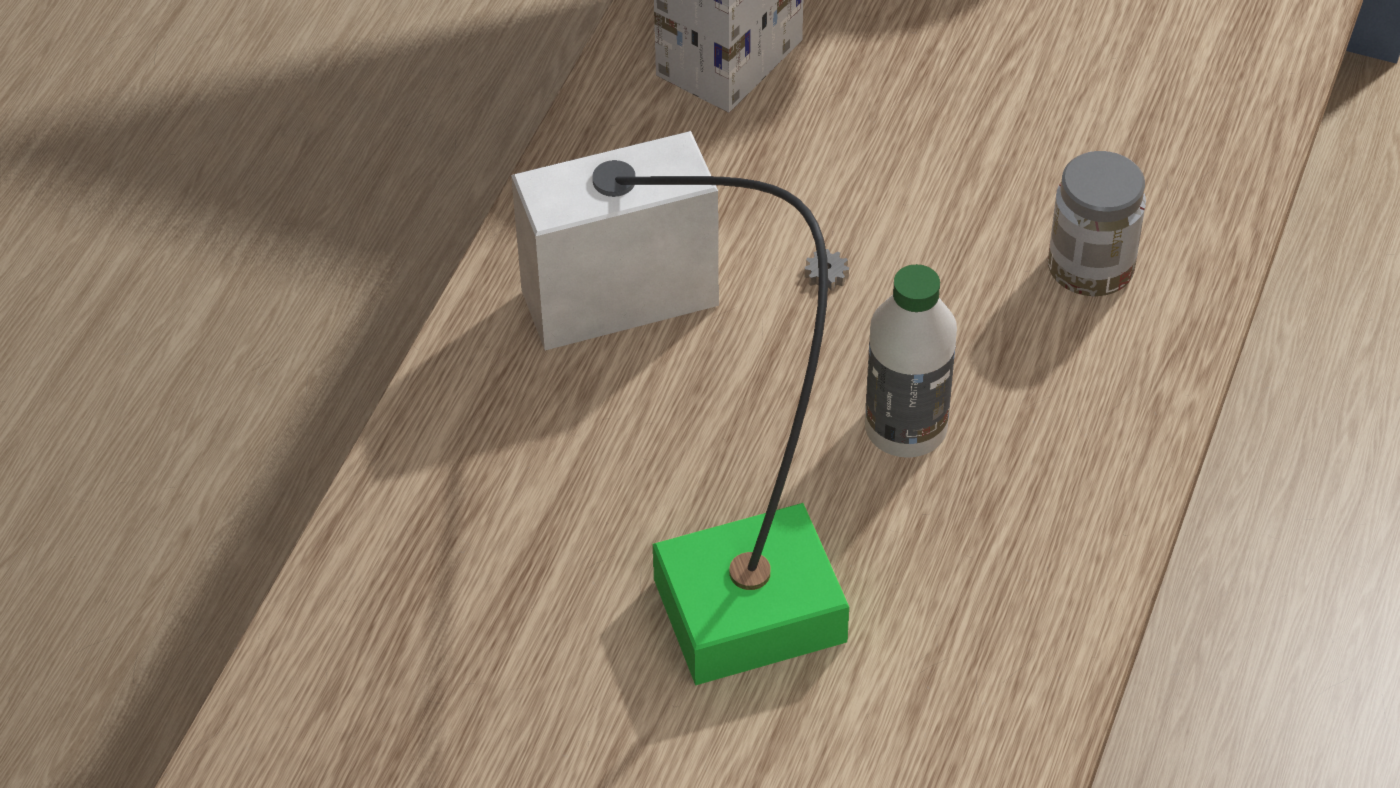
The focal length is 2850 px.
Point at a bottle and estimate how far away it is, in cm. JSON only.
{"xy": [910, 366], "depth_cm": 186.5}
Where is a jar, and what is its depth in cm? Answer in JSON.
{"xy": [1097, 223], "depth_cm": 196.8}
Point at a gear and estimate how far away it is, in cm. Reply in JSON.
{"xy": [835, 270], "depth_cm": 203.5}
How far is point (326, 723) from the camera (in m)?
1.811
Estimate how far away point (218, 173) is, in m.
2.963
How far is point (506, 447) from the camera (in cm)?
194.9
